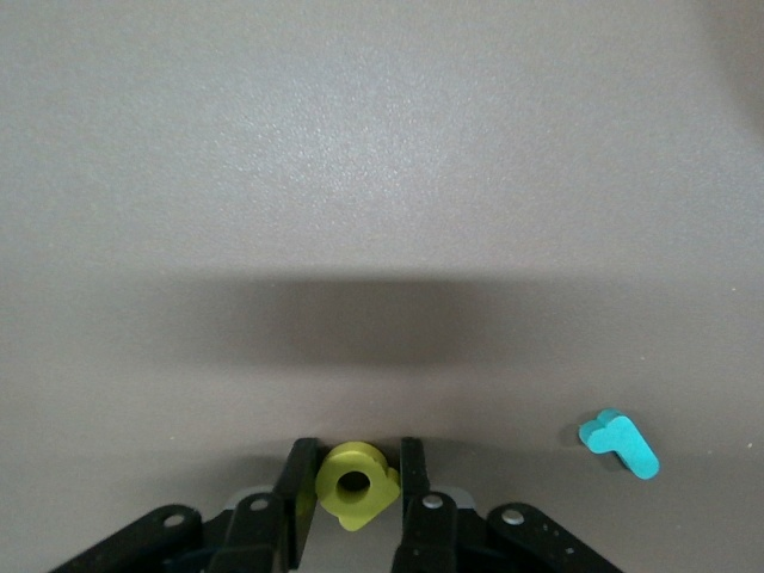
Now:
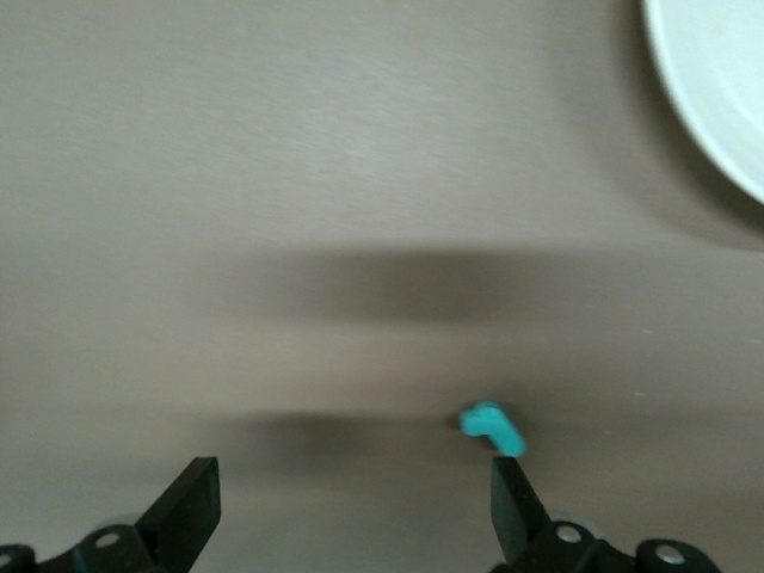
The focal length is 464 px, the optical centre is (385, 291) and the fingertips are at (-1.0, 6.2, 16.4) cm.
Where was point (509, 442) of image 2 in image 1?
[641, 460]
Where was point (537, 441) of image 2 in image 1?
[669, 458]
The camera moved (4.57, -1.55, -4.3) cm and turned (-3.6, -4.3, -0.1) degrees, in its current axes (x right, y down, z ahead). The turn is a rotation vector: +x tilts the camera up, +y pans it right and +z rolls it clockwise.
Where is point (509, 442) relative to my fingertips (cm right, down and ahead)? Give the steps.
Match in image 1: (641, 460)
Lens distortion: small
Without the rotation = (641, 460) rotated by (3.6, 4.3, 0.1) degrees = (682, 435)
Disparity in x = 682 − 509 = 173 px
Pixels from centre = 682 − 385 = 297 px
Depth = (focal length × move right − pixels from centre × move ahead) ÷ disparity = (464 × 4.57 − 297 × (-4.3)) ÷ 173 = (2120.48 − (-1277.1)) ÷ 173 = 3397.58 ÷ 173 = 19.6 cm
Right of the camera = (x − centre x) × depth ÷ focal length = (509 − 385) × 19.6 ÷ 464 = 5.2 cm
Down from the camera = (y − centre y) × depth ÷ focal length = (442 − 291) × 19.6 ÷ 464 = 6.4 cm
Offset = (right, down, depth) − fingertips = (5.2, 6.4, 19.6) − (-1.0, 6.2, 16.4) = (6.2, 0.2, 3.2) cm
Would closing now pinch that exact spot? no
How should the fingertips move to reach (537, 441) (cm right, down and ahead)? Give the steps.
Match in image 1: (669, 458)
Lens distortion: small
Without the rotation = (669, 458) rotated by (3.6, 4.3, 0.1) degrees = (712, 434)
Disparity in x = 712 − 537 = 175 px
Pixels from centre = 712 − 385 = 327 px
Depth = (focal length × move right − pixels from centre × move ahead) ÷ disparity = (464 × 4.57 − 327 × (-4.3)) ÷ 175 = (2120.48 − (-1406.1)) ÷ 175 = 3526.58 ÷ 175 = 20.2 cm
Right of the camera = (x − centre x) × depth ÷ focal length = (537 − 385) × 20.2 ÷ 464 = 6.6 cm
Down from the camera = (y − centre y) × depth ÷ focal length = (441 − 291) × 20.2 ÷ 464 = 6.5 cm
Offset = (right, down, depth) − fingertips = (6.6, 6.5, 20.2) − (-1.0, 6.2, 16.4) = (7.6, 0.3, 3.8) cm
Would closing now pinch that exact spot? no
